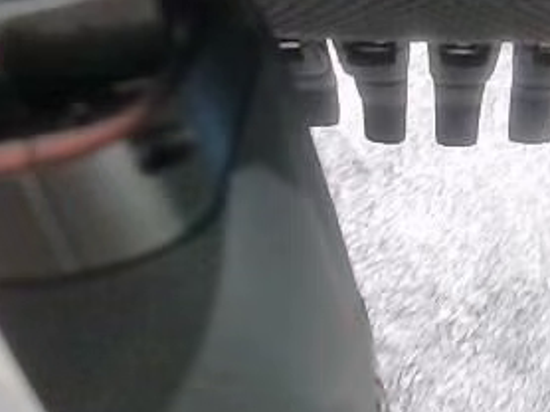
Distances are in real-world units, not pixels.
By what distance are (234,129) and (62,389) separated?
33 millimetres

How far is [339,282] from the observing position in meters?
0.076

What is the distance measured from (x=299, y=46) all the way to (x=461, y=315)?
48.0cm

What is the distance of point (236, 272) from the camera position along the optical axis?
63 millimetres

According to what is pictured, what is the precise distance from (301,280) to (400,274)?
481 mm

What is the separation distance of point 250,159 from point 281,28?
20 mm

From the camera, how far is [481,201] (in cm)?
54.3

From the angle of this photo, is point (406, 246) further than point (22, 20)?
Yes

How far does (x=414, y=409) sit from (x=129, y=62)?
533 mm

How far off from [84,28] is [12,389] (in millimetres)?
167

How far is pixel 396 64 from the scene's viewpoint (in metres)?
0.129

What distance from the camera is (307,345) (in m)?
0.071

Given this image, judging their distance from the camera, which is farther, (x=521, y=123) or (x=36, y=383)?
(x=521, y=123)

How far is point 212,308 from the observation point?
0.063 m

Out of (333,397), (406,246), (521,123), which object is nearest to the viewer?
(333,397)

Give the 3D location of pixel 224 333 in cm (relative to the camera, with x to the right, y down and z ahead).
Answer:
(-0.5, 1.3, 6.5)

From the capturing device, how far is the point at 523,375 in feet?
1.790

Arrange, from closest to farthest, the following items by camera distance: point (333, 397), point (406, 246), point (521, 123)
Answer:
point (333, 397) → point (521, 123) → point (406, 246)

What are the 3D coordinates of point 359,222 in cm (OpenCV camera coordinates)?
(7.4, 1.5, 53.0)

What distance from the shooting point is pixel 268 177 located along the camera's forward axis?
0.209 feet

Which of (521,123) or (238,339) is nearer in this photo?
(238,339)

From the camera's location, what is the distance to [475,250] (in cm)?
54.2

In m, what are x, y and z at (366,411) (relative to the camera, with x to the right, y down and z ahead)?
(0.013, 0.029, 0.084)
